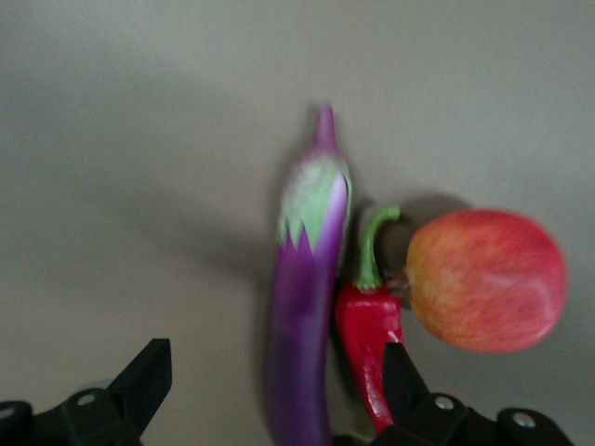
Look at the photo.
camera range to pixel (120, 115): 20.5 centimetres.
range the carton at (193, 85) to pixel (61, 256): Not in view.
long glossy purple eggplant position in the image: (307, 308)
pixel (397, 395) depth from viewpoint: 12.8 centimetres.
